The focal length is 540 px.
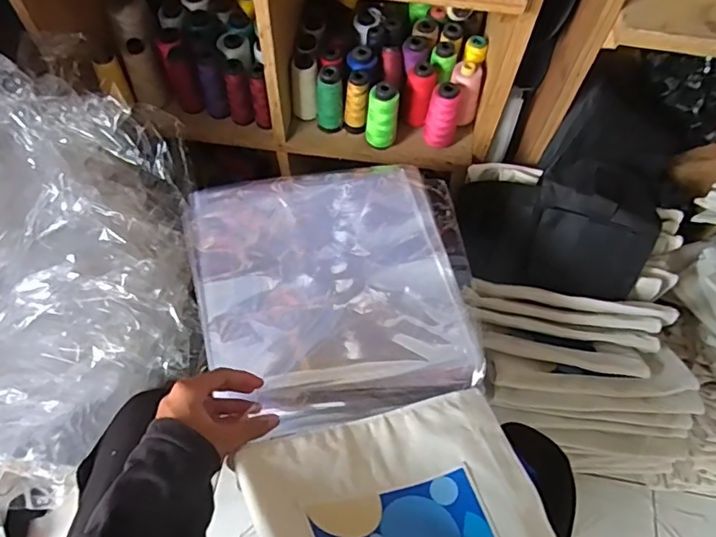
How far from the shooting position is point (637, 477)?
1003 mm

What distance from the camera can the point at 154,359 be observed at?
667 mm

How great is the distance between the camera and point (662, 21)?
64.7 cm

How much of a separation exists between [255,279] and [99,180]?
26.4cm

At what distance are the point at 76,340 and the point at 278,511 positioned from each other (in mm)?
381

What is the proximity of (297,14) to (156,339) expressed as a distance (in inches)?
22.67

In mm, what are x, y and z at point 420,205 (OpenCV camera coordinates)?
(78, -79, 676)

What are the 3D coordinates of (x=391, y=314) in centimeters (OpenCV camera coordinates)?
(3.9, 5.3, 62.1)

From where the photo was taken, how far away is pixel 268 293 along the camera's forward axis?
0.626 meters

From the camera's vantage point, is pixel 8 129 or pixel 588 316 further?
pixel 588 316

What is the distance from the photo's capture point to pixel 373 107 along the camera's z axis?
0.848 meters

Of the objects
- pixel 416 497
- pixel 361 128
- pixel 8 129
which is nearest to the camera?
pixel 416 497

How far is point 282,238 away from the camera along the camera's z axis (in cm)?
66.3

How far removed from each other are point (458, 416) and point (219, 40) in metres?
0.691

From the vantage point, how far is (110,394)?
665 millimetres

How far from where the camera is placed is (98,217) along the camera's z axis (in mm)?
674

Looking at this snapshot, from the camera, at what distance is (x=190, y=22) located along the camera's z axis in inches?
34.88

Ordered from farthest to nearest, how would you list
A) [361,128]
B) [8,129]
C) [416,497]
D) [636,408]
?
[361,128], [636,408], [8,129], [416,497]

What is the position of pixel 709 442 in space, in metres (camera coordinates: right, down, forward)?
(0.579, 0.286, 0.889)

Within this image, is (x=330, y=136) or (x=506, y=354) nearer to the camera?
(x=506, y=354)

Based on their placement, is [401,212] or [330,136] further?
[330,136]

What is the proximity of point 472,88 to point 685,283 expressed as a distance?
494 mm

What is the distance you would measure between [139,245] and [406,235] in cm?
34.9
